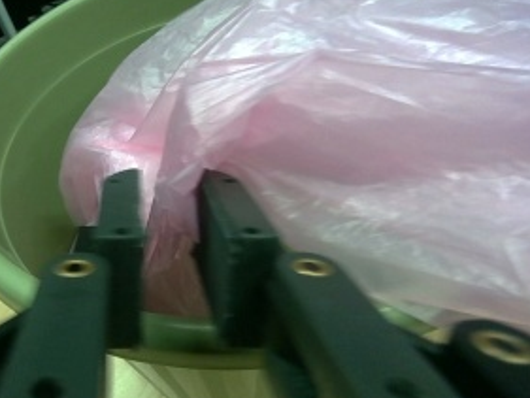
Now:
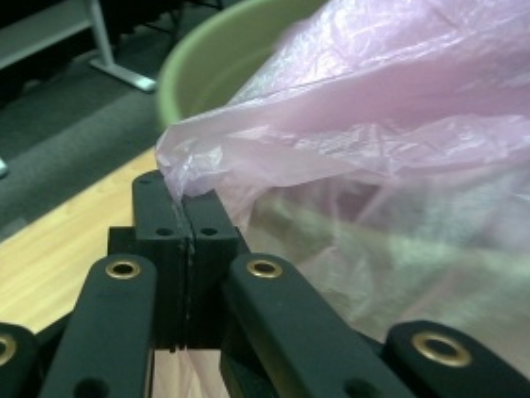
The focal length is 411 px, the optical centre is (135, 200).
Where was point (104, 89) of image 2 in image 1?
hidden
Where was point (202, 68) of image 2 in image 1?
[11, 91]
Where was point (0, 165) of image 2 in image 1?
out of view
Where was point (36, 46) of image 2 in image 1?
out of view
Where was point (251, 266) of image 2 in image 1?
on the gripper
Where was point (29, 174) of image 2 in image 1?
out of view
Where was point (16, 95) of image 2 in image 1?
out of view
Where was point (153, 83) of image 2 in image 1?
hidden
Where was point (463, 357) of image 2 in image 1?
on the gripper
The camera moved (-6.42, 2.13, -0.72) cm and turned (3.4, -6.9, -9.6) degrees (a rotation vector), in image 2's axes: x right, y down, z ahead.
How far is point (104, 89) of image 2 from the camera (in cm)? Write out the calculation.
Match in image 1: hidden, so can't triangulate
Estimated depth ≈ 199.3 cm
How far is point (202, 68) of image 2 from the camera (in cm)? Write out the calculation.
Match in image 1: (11, 91)
Lens distortion: small
With the camera's turn undone = (11, 91) rotated by (-3.4, 6.9, 9.6) degrees = (81, 105)
Shift in x = 81 - 202 = -121 px
Pixels from centre = 81 - 135 = -54 px
Depth = (focal length · move right - pixels from centre · move ahead) / shift = (411 · (-6.42) - (-54) · (-0.72)) / (-121) = (-2638.62 - 38.88) / (-121) = -2677.5 / (-121) = 22.1 cm
